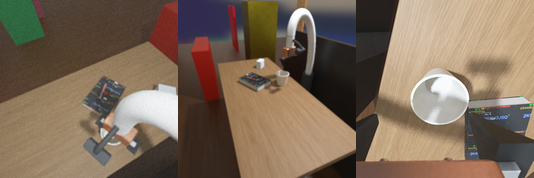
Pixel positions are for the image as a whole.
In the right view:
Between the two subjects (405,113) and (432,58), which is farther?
(405,113)

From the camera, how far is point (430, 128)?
32.3 cm

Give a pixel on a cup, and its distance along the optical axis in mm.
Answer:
(439, 98), 269 mm

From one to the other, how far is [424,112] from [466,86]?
113 mm

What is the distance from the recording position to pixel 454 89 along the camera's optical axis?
0.251 meters

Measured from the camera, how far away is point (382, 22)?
647 mm

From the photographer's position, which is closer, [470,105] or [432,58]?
[432,58]

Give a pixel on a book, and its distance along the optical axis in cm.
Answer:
[499,115], 27.6 cm

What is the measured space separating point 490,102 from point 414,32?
216 millimetres

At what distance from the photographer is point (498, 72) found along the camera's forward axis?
269 mm

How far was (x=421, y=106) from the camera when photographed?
221 millimetres

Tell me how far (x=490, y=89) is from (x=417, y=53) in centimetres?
17.7

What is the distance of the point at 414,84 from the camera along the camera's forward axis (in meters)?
0.267

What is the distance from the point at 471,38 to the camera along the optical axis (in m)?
0.236

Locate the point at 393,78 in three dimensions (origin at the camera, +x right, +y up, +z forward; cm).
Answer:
(-11.2, 2.2, 25.8)

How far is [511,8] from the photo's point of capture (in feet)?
0.722

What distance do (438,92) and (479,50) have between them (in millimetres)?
120

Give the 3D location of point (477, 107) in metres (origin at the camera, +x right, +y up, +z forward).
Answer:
(0.070, -0.039, 0.271)
